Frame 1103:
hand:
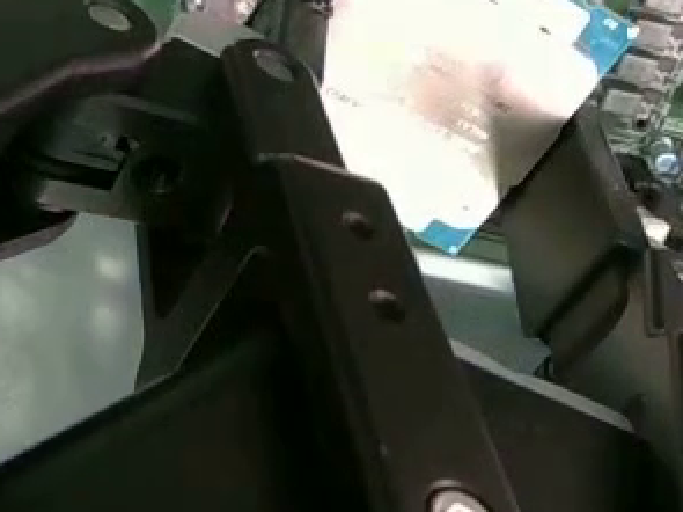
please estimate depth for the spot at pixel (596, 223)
Estimated at 0.13 meters.
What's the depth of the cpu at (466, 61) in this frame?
Maybe 0.14 meters.
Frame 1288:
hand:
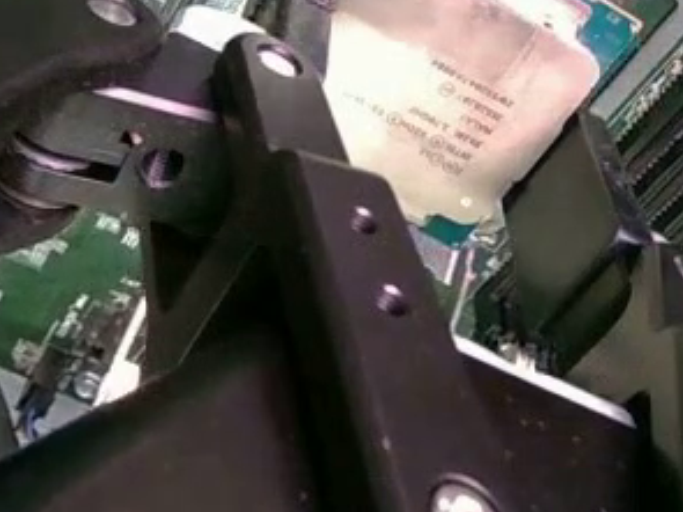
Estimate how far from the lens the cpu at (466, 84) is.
Somewhere near 0.15 meters.
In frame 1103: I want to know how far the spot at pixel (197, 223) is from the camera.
Roughly 0.11 meters from the viewpoint.
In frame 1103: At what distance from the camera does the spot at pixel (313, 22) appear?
The camera is 0.13 meters from the spot at pixel (313, 22).
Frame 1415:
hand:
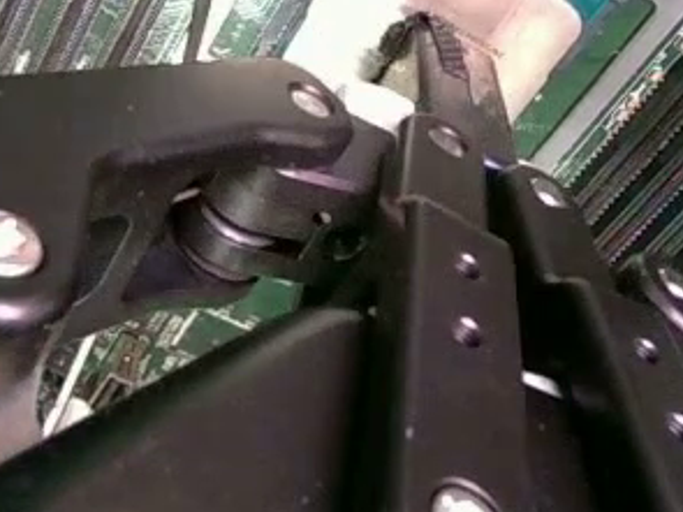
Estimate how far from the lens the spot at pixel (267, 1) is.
I'd estimate 0.16 meters.
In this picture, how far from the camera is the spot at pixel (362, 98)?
Estimated at 0.13 meters.
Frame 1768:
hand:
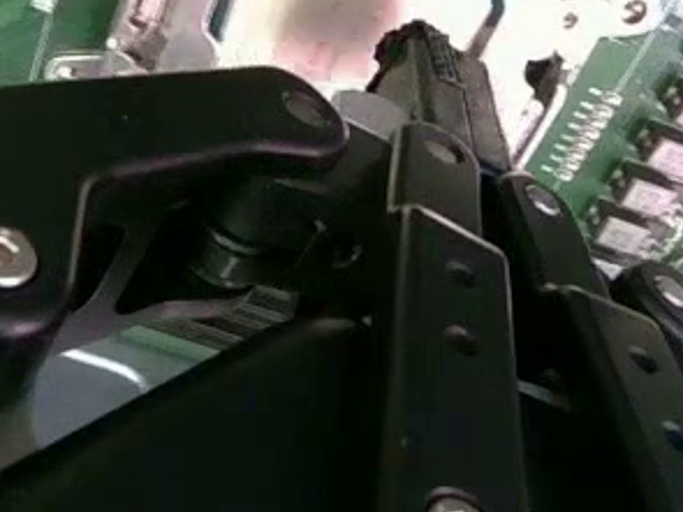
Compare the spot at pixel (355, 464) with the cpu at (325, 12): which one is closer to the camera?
The spot at pixel (355, 464) is closest.
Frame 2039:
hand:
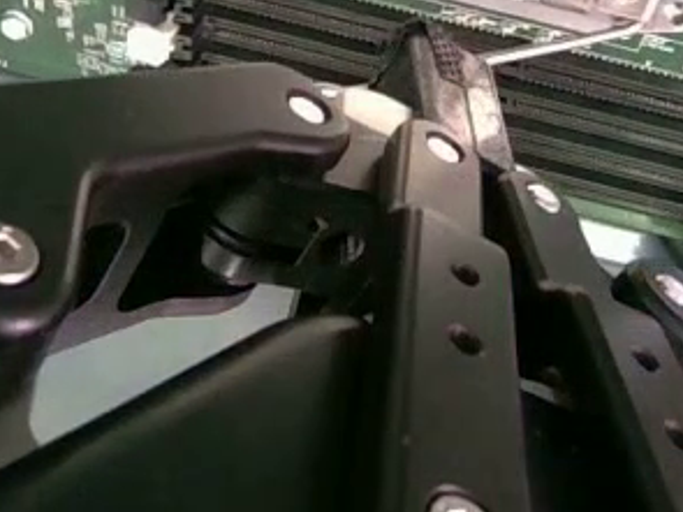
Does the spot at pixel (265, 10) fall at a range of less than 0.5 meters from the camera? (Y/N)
Y
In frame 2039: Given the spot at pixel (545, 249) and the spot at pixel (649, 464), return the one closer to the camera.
The spot at pixel (649, 464) is the nearer one.
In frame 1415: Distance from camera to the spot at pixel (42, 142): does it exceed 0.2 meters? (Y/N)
N
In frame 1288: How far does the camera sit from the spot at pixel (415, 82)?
0.15 meters from the camera.
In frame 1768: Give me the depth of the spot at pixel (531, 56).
About 0.17 meters from the camera.
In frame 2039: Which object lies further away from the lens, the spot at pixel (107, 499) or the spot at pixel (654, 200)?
The spot at pixel (654, 200) lies farther out.
